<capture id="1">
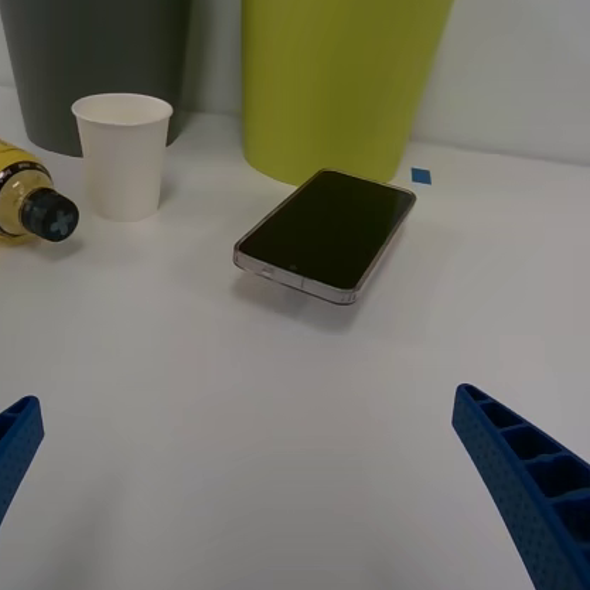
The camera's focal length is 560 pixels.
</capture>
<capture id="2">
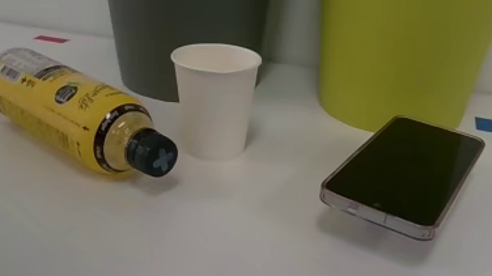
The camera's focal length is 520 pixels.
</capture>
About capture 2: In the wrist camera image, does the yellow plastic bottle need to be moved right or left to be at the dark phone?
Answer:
right
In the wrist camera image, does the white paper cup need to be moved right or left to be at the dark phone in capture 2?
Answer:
right
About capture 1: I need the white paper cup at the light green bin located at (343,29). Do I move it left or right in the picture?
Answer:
right
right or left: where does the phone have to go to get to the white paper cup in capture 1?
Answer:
left
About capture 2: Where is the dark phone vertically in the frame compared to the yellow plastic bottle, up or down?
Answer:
down
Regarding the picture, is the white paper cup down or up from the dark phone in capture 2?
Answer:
up
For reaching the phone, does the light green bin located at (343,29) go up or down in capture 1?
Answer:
down
